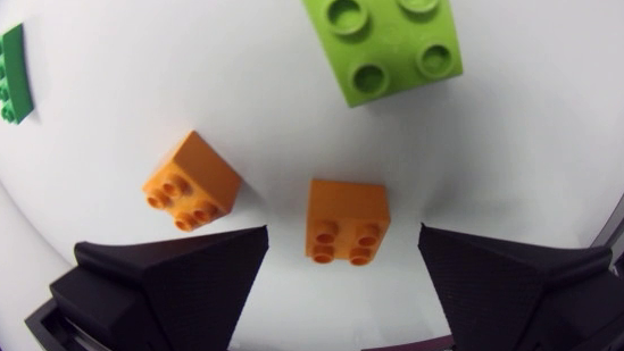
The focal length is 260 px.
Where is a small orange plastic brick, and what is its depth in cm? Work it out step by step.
Pixel: (348, 220)
Edges: (306, 220), (388, 225)
Size in the image = sqrt((388 - 306)^2 + (225 - 220)^2) = 82 px
Actual size ≈ 3.0 cm
Depth = focal length * actual size / size in the image = 260 * 3.0 / 82 = 9.5 cm
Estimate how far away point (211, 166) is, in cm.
9.1
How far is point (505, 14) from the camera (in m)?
0.059
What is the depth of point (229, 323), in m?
0.071
